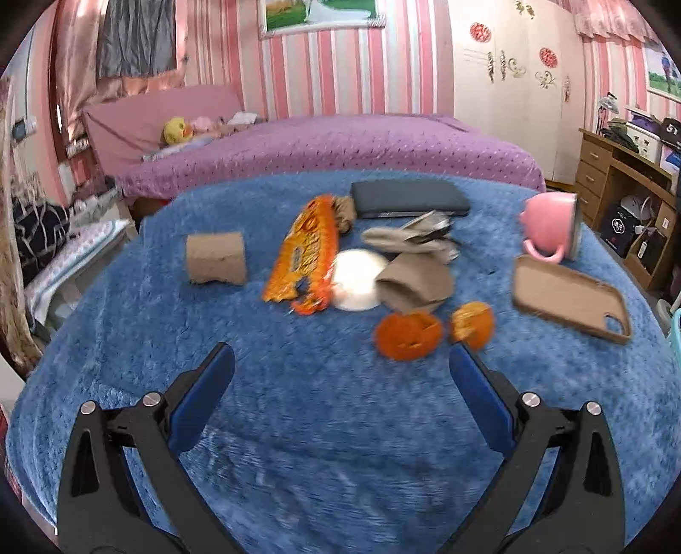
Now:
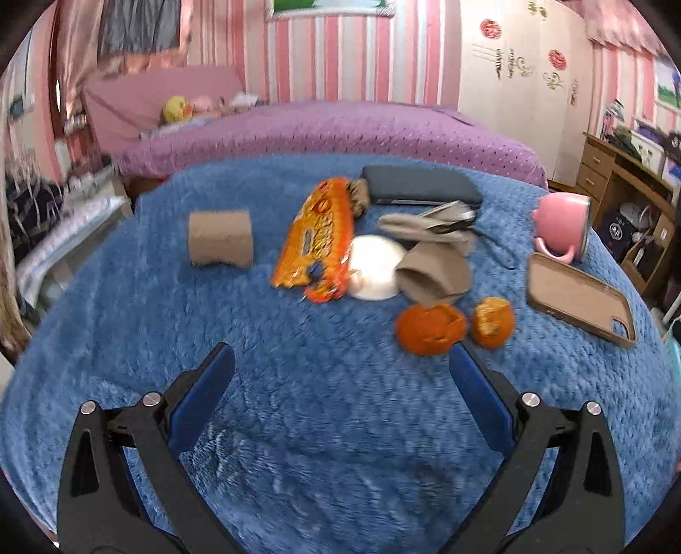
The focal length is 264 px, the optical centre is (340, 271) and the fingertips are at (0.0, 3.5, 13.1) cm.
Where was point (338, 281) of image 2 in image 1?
[322, 295]
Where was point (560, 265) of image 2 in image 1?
[549, 265]
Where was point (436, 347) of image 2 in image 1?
[412, 352]
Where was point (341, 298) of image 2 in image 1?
[325, 310]
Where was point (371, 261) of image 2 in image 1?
[352, 275]
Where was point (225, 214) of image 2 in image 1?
[221, 235]
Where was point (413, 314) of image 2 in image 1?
[390, 322]
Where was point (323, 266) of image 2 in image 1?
[309, 280]
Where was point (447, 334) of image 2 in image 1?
[421, 340]
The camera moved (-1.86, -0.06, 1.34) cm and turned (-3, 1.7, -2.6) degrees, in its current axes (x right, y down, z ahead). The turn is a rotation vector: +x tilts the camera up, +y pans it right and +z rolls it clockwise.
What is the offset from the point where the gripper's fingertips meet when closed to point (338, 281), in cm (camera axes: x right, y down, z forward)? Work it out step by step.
In image 1: (322, 295)
Lens distortion: small
Corrected for the turn = (322, 295) rotated by (3, -1.7, 2.6) degrees = (313, 280)
Disparity in x = 313 - 338 = -25 px
Pixels from centre = 313 - 340 = -27 px
Depth = (focal length · move right - pixels from centre · move ahead) / disparity = (264 · (-1.86) - (-27) · 1.34) / (-25) = (-491.04 - (-36.18)) / (-25) = -454.86 / (-25) = 18.2 cm
Right of the camera = (x - centre x) · depth / focal length = (338 - 340) · 18.2 / 264 = -0.1 cm
Down from the camera = (y - centre y) · depth / focal length = (281 - 271) · 18.2 / 264 = 0.7 cm
Offset = (right, down, depth) - fingertips = (-0.1, 0.7, 18.2) - (0.0, 3.5, 13.1) = (-0.1, -2.8, 5.1) cm
If I closed now, would that point be between the fingertips? no
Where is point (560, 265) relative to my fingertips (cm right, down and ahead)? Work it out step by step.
In image 1: (549, 265)
Lens distortion: too large to triangulate
Depth ≈ 20.3 cm
Right of the camera ≈ 23.0 cm
Down from the camera ≈ -0.6 cm
Offset = (right, down, depth) - fingertips = (23.0, -0.6, 20.3) - (0.0, 3.5, 13.1) = (23.0, -4.1, 7.2) cm
If I closed now, would that point be between the fingertips? no
